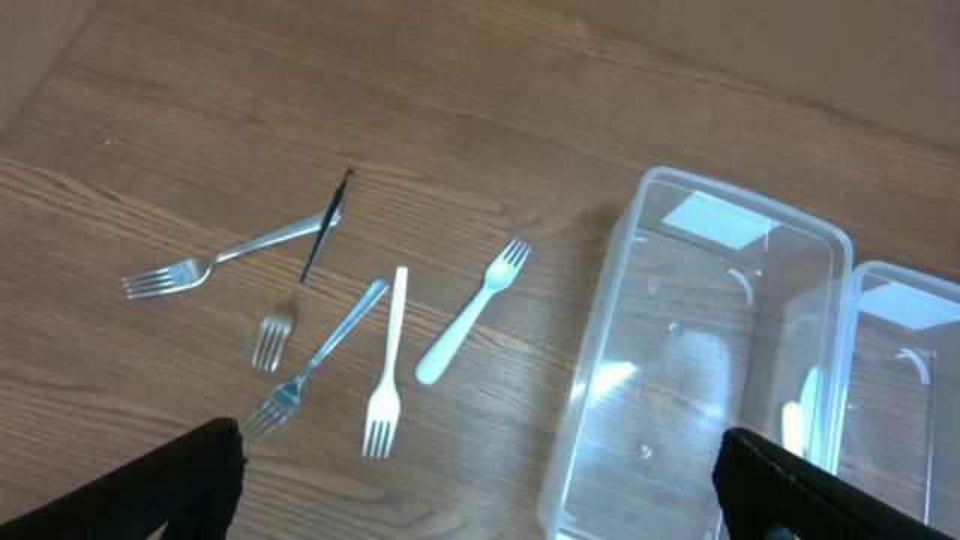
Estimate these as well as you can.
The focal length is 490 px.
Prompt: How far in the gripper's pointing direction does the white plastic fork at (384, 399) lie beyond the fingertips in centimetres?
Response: Approx. 26.2 cm.

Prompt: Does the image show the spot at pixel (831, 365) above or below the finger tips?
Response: In the image, the spot at pixel (831, 365) is above the finger tips.

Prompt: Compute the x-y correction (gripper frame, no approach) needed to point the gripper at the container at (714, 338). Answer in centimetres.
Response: Shift 22.6 cm to the right and 19.3 cm down.

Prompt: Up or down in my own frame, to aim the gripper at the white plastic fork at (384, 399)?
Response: The gripper should go down.

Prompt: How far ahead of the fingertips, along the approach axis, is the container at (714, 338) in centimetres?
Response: That'd be 32.4 cm.

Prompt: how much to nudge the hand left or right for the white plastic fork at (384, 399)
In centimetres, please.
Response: Something like 8.5 cm to the left.

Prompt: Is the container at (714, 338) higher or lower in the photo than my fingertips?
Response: The container at (714, 338) is higher in the photo.

